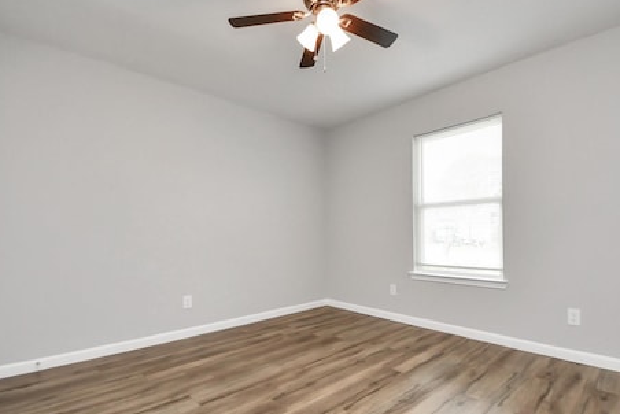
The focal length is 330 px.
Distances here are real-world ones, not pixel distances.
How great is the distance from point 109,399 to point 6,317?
1.11 metres

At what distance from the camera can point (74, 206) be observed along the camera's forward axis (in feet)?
9.25

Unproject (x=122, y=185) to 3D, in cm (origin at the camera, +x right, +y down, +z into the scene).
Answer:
(-163, -17, 306)

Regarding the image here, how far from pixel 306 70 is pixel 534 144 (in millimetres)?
2075

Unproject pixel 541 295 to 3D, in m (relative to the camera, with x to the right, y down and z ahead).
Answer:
(1.93, 0.74, 2.52)

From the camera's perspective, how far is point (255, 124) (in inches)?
159

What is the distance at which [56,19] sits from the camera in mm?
2499

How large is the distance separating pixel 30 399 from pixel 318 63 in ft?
10.4

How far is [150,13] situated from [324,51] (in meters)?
1.23

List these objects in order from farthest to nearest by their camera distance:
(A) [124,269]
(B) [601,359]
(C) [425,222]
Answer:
(C) [425,222] > (A) [124,269] > (B) [601,359]

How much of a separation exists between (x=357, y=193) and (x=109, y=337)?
3004 millimetres

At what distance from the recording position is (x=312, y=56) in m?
2.33

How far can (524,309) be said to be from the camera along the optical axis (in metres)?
2.60

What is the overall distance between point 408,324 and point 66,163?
3.50m

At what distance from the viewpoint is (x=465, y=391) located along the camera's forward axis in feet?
6.32

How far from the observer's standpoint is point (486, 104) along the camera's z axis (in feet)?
9.81

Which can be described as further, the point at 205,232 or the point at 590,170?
the point at 205,232

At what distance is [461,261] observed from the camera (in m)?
3.18

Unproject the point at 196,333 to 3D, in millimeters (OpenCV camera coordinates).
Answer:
(-1127, 1303, 3324)

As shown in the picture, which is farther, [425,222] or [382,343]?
[425,222]

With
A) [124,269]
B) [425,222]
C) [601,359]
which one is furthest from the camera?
[425,222]

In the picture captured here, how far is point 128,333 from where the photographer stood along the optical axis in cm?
296

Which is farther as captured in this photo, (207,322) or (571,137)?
(207,322)
